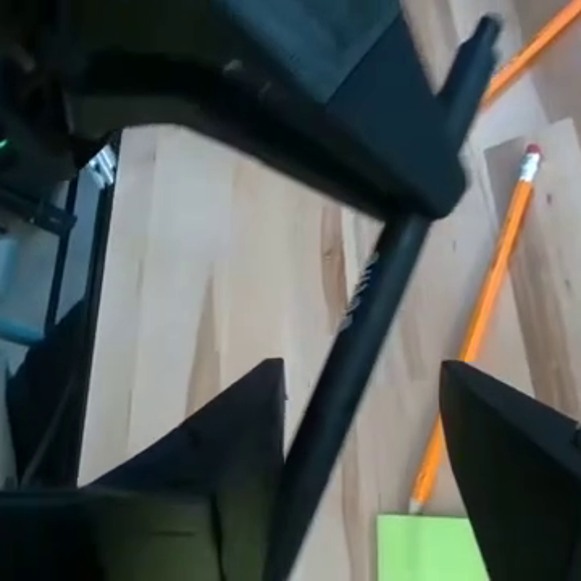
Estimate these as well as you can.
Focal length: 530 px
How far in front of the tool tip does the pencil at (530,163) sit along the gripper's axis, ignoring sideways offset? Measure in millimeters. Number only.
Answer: 168
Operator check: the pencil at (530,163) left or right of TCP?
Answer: right
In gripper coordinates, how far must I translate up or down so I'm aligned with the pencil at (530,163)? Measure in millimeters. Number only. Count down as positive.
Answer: -24
